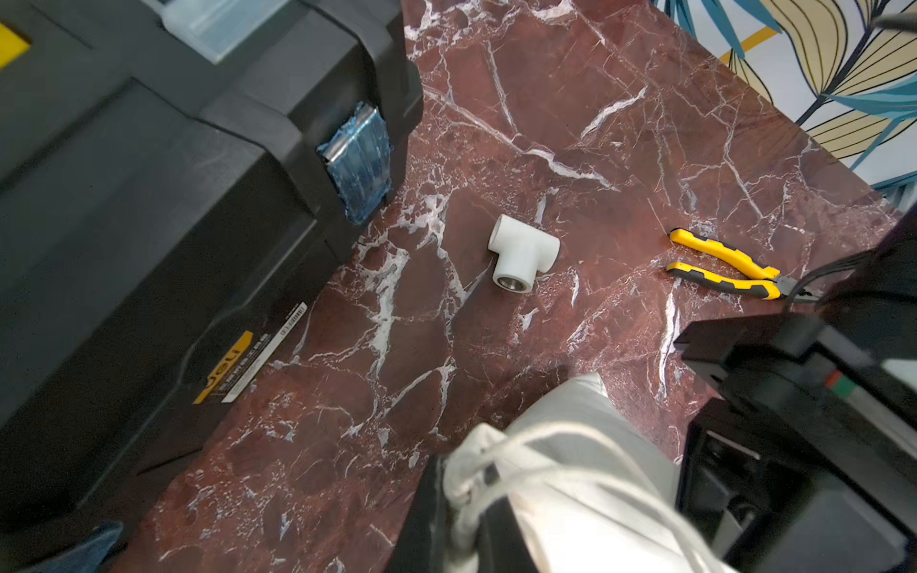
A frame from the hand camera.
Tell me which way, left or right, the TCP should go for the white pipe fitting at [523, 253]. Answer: right
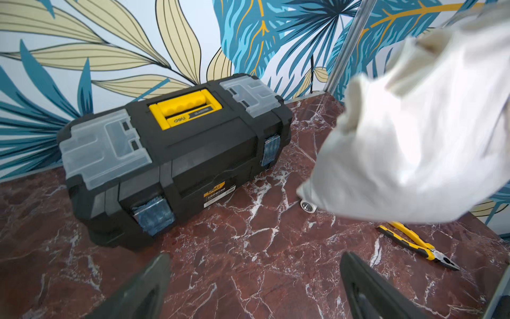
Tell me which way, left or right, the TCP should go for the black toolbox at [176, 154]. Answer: left
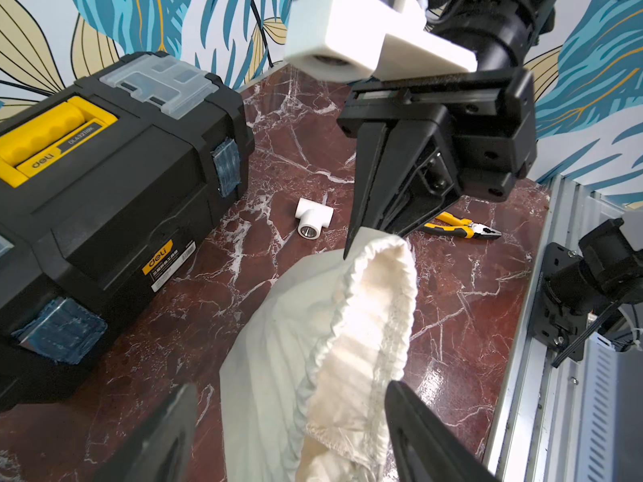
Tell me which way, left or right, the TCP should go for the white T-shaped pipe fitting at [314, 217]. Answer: right
